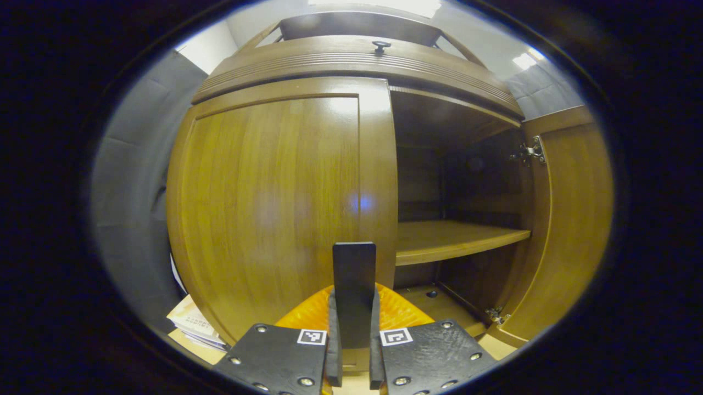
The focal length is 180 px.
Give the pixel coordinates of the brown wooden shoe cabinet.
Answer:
(351,60)

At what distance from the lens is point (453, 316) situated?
333mm

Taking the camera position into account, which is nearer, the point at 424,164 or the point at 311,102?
the point at 311,102

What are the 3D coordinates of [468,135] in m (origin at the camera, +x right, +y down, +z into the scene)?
(0.298, -0.185, 0.344)

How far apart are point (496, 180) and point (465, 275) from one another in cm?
33.0

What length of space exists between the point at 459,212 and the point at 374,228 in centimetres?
45.1

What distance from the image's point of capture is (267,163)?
6.67 inches

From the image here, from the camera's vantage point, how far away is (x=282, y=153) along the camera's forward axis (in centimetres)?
17.1

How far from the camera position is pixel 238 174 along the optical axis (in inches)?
6.53

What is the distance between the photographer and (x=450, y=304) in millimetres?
403

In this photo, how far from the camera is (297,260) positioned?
17.0 centimetres

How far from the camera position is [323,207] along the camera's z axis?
17.2 cm

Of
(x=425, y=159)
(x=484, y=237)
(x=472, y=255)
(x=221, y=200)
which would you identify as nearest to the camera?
(x=221, y=200)

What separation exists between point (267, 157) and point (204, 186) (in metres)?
0.10

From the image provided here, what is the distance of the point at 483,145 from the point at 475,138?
3.0 cm

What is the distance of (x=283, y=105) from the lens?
17.1 cm

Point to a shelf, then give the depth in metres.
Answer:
[450,241], 0.219 metres

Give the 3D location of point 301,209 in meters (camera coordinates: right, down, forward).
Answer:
(-0.050, 0.011, 0.171)

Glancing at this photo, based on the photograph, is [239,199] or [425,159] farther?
[425,159]
